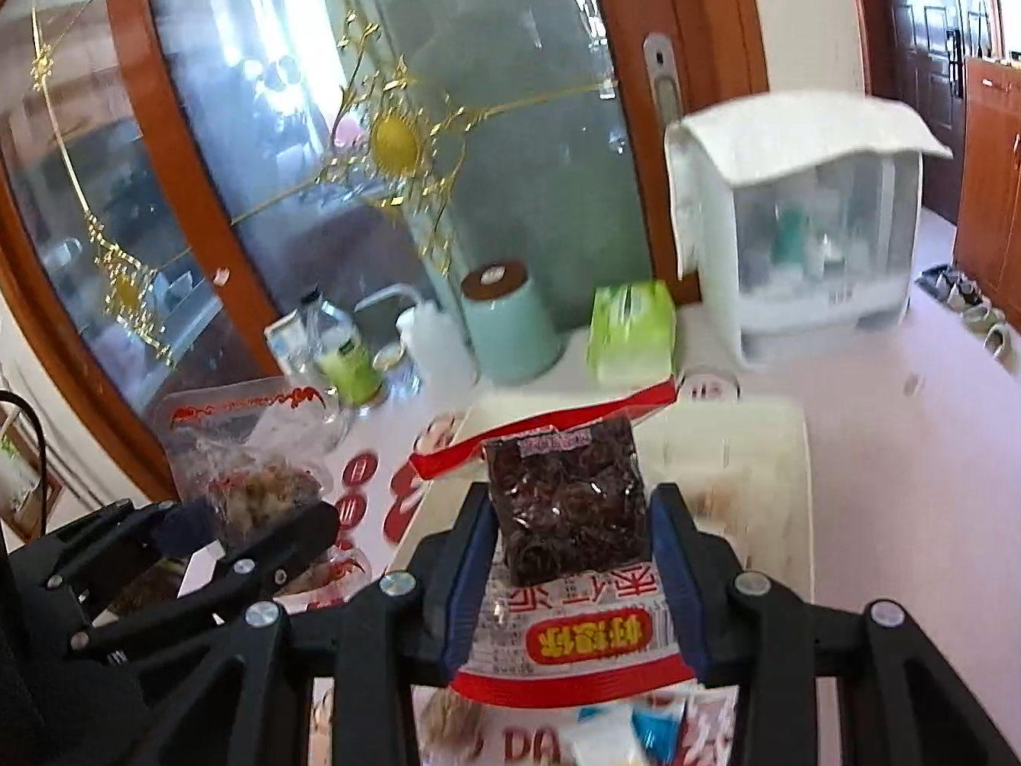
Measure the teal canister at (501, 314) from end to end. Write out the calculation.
Real size ≈ 16.1 cm
Edges: (479, 267), (532, 378)
Size in the image = √((532 - 479)² + (378 - 267)²) = 123 px
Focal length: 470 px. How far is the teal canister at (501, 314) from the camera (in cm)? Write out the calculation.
Distance = focal length · real size / size in the image = 470 · 16.1 / 123 = 61.5 cm
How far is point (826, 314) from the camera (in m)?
0.45
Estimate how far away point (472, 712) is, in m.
0.29
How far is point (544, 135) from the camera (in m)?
0.54
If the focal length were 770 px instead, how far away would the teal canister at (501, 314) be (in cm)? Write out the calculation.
Distance = focal length · real size / size in the image = 770 · 16.1 / 123 = 100.8 cm
